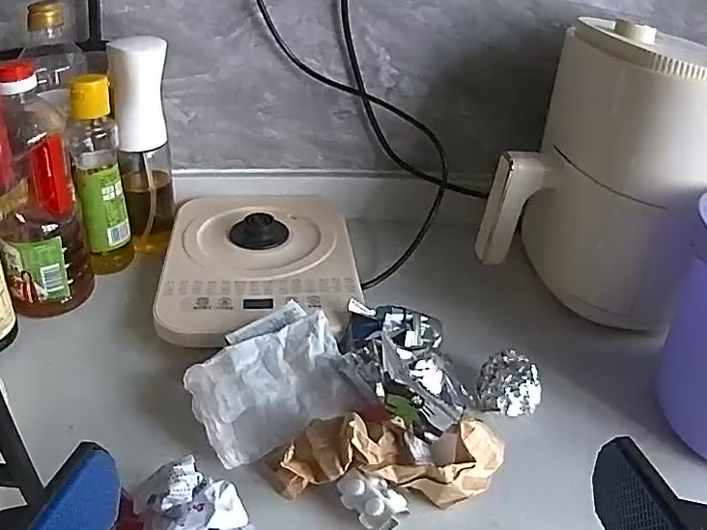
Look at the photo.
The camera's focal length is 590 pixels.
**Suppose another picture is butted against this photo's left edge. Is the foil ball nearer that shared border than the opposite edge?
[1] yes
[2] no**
2

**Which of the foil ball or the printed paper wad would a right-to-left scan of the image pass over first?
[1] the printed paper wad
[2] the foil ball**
2

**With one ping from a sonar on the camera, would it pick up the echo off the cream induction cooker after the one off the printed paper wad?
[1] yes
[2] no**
1

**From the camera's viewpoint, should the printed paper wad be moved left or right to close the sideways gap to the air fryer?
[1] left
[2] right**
2

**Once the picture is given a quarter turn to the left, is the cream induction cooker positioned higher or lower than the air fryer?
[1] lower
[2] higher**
1

